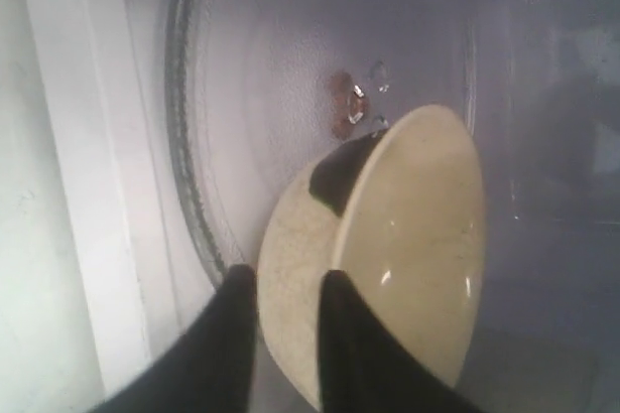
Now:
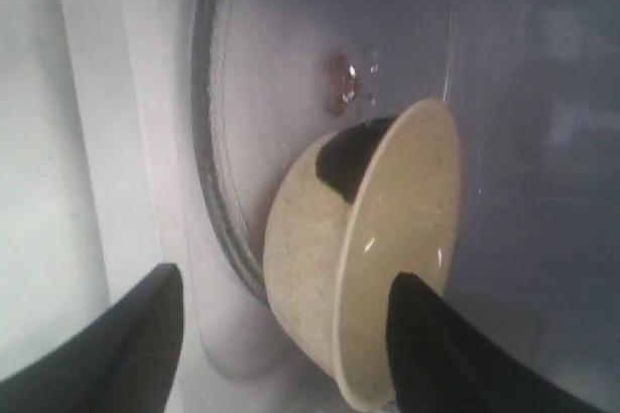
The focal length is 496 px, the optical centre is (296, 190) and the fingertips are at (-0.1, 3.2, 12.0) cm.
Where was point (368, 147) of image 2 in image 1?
[363, 154]
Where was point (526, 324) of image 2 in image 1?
[578, 363]
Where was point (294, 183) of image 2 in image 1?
[287, 203]
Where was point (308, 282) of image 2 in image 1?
[299, 312]
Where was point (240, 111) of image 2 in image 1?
[227, 132]
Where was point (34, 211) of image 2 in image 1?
[14, 248]
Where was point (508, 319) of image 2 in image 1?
[556, 358]
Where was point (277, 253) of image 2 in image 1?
[269, 282]
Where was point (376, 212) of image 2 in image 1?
[389, 237]
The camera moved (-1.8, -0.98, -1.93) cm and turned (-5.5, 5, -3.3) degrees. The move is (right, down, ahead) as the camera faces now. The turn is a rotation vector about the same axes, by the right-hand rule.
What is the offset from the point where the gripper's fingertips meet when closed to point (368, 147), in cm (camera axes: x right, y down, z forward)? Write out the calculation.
Match in image 1: (363, 154)
Lens distortion: small
Corrected for the turn = (363, 154) rotated by (5.5, -5, 3.3) degrees = (323, 109)
Shift in x = 323 - 368 = -45 px
Pixels from centre = 323 - 296 = 27 px
Depth = (focal length * move right - pixels from centre * move ahead) / shift = (496 * (-1.8) - 27 * (-1.93)) / (-45) = (-892.8 - (-52.11)) / (-45) = -840.69 / (-45) = 18.7 cm
Right of the camera = (x - centre x) * depth / focal length = (368 - 296) * 18.7 / 496 = 2.7 cm
Down from the camera = (y - centre y) * depth / focal length = (147 - 190) * 18.7 / 496 = -1.6 cm
Offset = (right, down, depth) - fingertips = (2.7, -1.6, 18.7) - (-0.1, 3.2, 12.0) = (2.8, -4.8, 6.7) cm
Is that point where the fingertips would close? no
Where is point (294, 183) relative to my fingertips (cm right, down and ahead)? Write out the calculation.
Match in image 1: (287, 203)
Lens distortion: small
Corrected for the turn = (287, 203) rotated by (5.5, -5, 3.3) degrees = (244, 153)
Shift in x = 244 - 294 = -50 px
Pixels from centre = 244 - 296 = -52 px
Depth = (focal length * move right - pixels from centre * move ahead) / shift = (496 * (-1.8) - (-52) * (-1.93)) / (-50) = (-892.8 - 100.36) / (-50) = -993.16 / (-50) = 19.9 cm
Right of the camera = (x - centre x) * depth / focal length = (294 - 296) * 19.9 / 496 = -0.1 cm
Down from the camera = (y - centre y) * depth / focal length = (183 - 190) * 19.9 / 496 = -0.3 cm
Offset = (right, down, depth) - fingertips = (-0.1, -0.3, 19.9) - (-0.1, 3.2, 12.0) = (0.0, -3.5, 7.9) cm
Is that point where the fingertips would close? no
